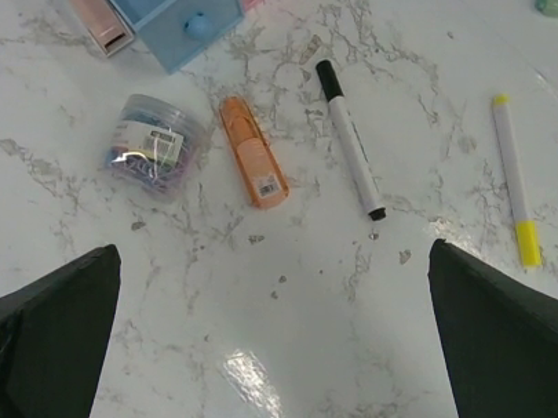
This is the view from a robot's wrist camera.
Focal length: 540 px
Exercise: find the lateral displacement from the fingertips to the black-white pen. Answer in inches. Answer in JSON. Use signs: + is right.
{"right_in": 2.2}
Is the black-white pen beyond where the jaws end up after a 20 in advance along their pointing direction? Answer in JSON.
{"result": false}
